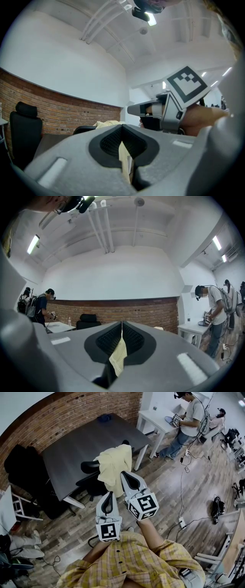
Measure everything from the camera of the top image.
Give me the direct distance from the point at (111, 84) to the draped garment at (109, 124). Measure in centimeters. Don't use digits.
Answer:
One hundred forty-three centimetres.
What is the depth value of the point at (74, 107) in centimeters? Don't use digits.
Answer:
Eighty-seven centimetres.
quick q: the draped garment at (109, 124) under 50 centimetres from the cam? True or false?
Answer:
True.
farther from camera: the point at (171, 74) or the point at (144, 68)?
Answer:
The point at (144, 68).
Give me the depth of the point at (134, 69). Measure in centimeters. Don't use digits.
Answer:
Two hundred eight centimetres.
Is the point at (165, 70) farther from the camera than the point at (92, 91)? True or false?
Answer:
True.
